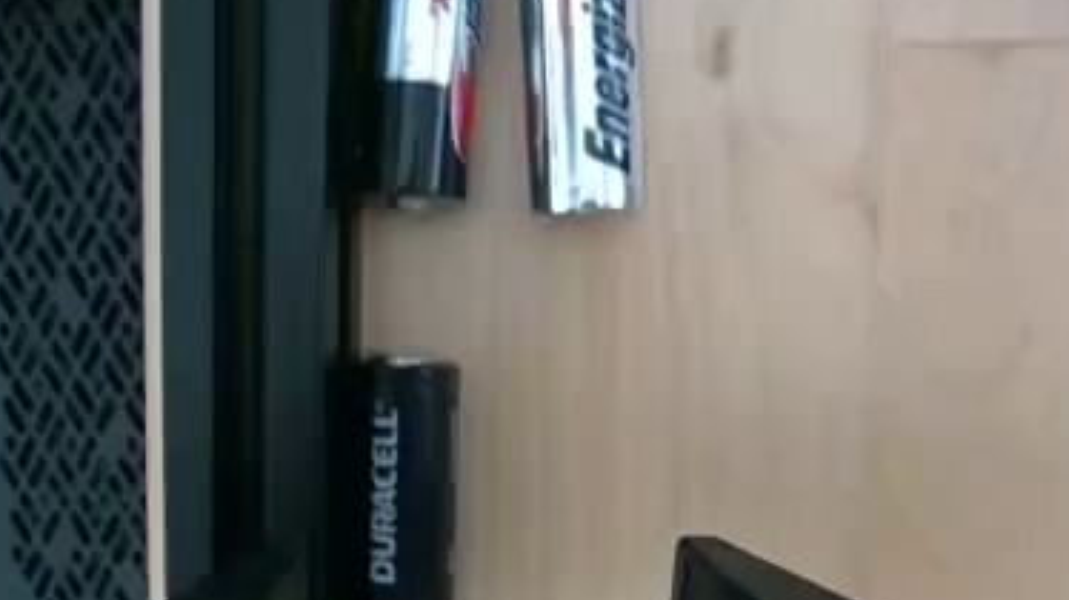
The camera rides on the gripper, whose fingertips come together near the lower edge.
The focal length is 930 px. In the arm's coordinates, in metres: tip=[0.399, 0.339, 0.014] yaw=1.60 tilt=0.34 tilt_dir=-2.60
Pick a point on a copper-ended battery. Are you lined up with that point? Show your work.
Copper-ended battery: pixel (395, 584)
Spot straight below the gripper: (522, 551)
Gap right in the picture ≈ -0.014 m
Gap up in the picture ≈ -0.001 m
Picture right, in the arm's axes = (cos(yaw), sin(yaw)) = (cos(1.60), sin(1.60)) = (-0.029, 1.000)
Picture up, in the arm's axes = (-sin(yaw), cos(yaw)) = (-1.000, -0.029)
Move = gap right × picture right + gap up × picture up = -0.014 × (-0.029, 1.000) + (-0.001) × (-1.000, -0.029) = (0.001, -0.014) m
New position = tip + move = (0.399, 0.339) + (0.001, -0.014) = (0.400, 0.325) m
Distance to move = √(0.001² + (-0.014)²) = 0.014 m
Lined up (within 0.02 m)? 0.014 < 0.02, so yes
